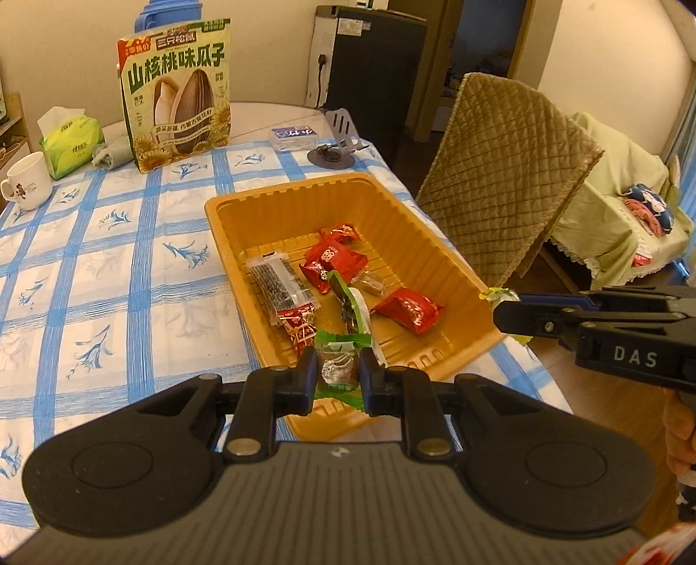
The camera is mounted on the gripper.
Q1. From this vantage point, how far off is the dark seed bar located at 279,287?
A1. approximately 0.315 metres

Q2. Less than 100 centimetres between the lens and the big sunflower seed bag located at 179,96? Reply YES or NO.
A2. YES

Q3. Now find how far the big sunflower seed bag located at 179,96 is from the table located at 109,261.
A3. approximately 0.298 metres

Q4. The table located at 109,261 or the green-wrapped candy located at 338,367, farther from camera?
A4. the table

